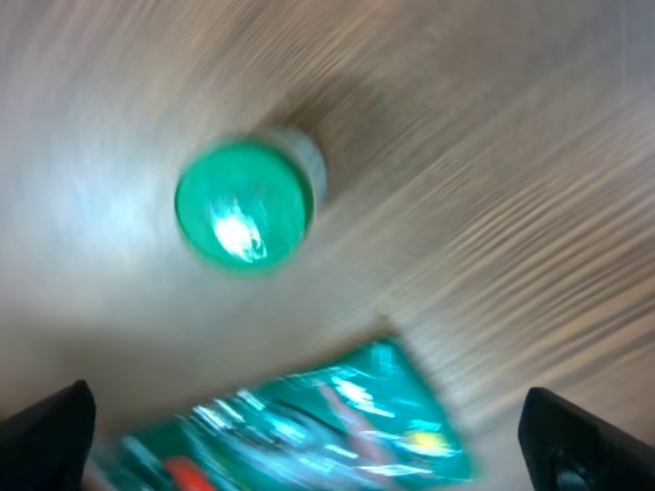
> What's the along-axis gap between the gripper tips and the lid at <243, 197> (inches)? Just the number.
5.0
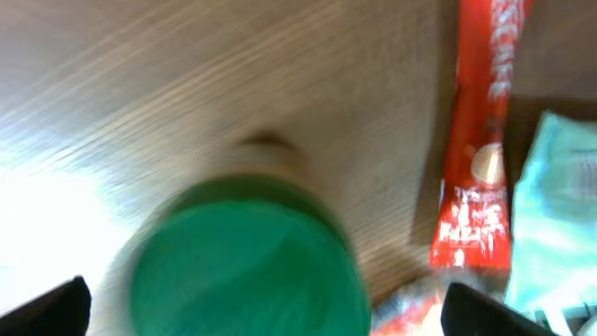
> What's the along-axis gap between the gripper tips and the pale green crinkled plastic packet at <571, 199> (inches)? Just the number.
2.0
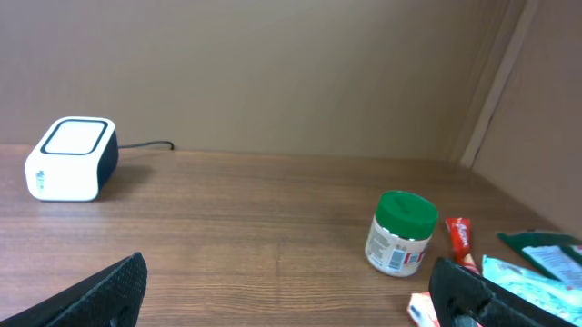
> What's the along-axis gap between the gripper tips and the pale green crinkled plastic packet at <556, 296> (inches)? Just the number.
6.4
